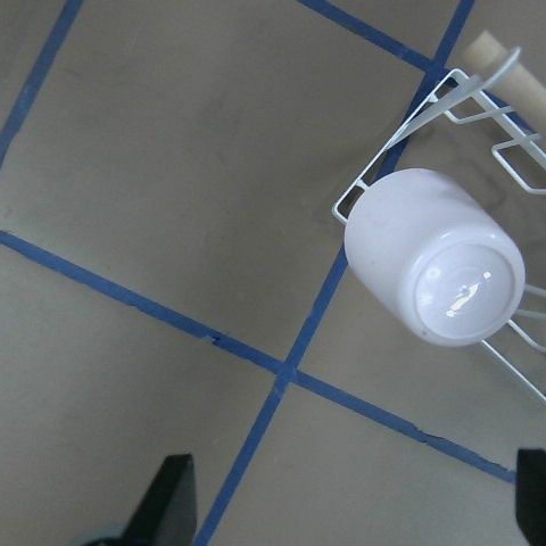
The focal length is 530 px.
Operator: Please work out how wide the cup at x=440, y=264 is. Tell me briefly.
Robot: A grasp on the cup at x=440, y=264 requires a jaw opening of about 6.0 centimeters.
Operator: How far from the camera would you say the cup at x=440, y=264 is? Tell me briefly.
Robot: Along the camera's viewing axis, the cup at x=440, y=264 is 21.8 centimeters out.
